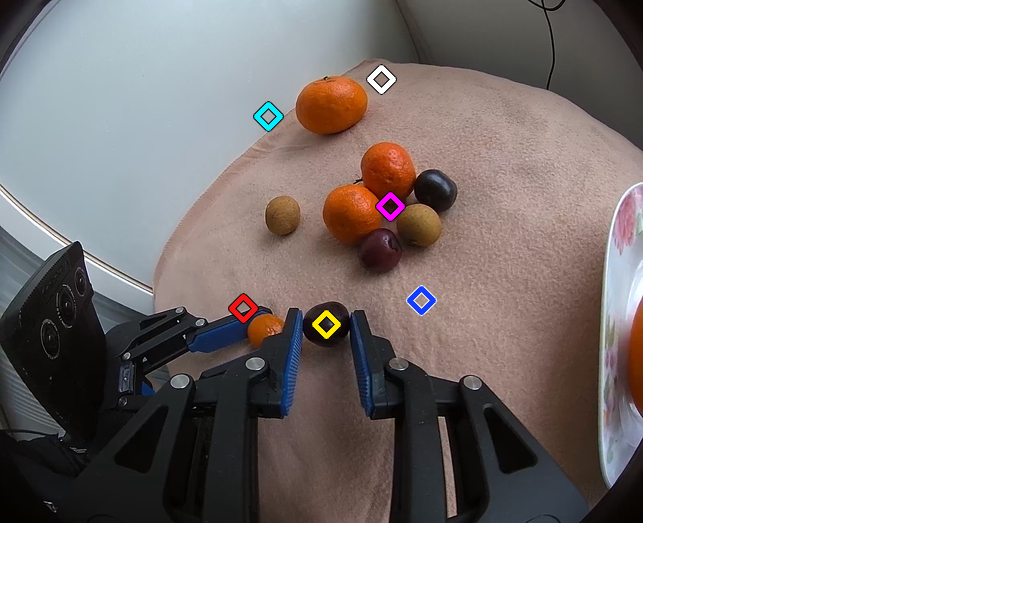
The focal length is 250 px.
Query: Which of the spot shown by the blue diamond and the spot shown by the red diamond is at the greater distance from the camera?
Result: spot shown by the red diamond
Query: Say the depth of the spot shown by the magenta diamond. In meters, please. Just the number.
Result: 0.158
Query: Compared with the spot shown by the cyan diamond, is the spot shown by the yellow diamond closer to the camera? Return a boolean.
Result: True
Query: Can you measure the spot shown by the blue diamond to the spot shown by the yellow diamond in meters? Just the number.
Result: 0.051
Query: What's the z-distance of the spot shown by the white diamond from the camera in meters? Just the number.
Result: 0.250
